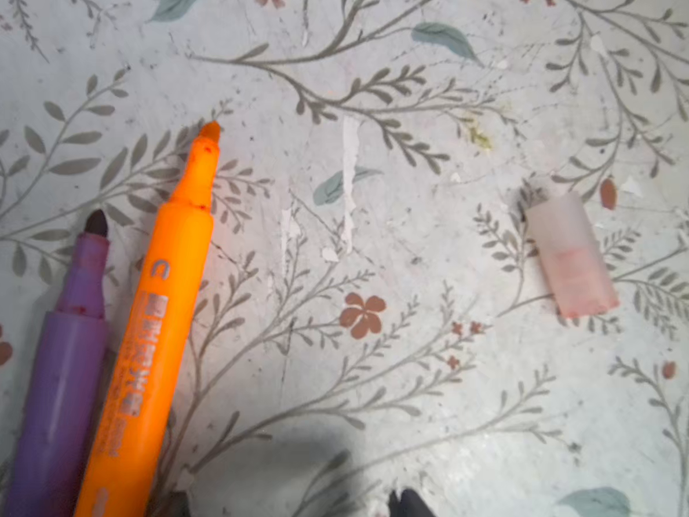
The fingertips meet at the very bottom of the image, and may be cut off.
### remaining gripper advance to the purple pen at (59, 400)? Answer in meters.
The purple pen at (59, 400) is 0.010 meters ahead.

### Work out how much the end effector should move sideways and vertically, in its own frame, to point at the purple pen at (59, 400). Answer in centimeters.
It's 5.3 centimeters to the left and 2.5 centimeters up in the gripper's frame.

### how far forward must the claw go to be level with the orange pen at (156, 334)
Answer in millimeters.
19 millimeters in the pointing direction.

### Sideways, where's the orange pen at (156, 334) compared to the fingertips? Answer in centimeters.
It's 3.2 centimeters to the left.

